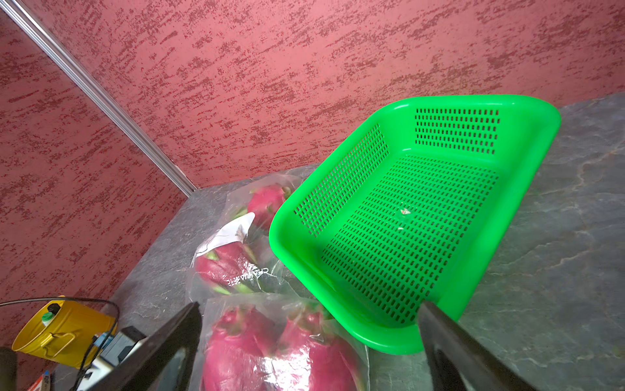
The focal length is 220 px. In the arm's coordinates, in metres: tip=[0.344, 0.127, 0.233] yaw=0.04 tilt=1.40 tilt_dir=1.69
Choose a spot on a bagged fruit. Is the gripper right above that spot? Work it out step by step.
Bagged fruit: at (287, 357)
Going straight down, the gripper lands: below the picture
Error right in the picture ~ -0.096 m
Error up in the picture ~ 0.040 m
Picture right, in the arm's axes = (cos(yaw), sin(yaw)) = (cos(0.04), sin(0.04)) = (0.999, 0.040)
Picture up, in the arm's axes = (-sin(yaw), cos(yaw)) = (-0.040, 0.999)
Move = error right * picture right + error up * picture up = -0.096 * (0.999, 0.040) + 0.040 * (-0.040, 0.999) = (-0.098, 0.036) m
New position = tip + move = (0.344, 0.127) + (-0.098, 0.036) = (0.246, 0.163) m
Length of the move = sqrt((-0.098)**2 + 0.036**2) = 0.104 m
Lined up (within 0.02 m)? 0.104 >= 0.02, so no
